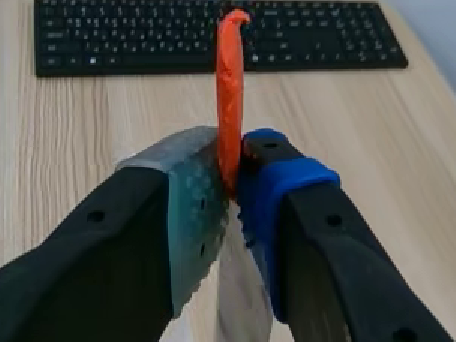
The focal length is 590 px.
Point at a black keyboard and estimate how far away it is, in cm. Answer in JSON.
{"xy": [86, 36], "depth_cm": 60.3}
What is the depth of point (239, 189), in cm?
12.4
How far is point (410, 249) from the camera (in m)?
0.519
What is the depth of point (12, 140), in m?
0.515
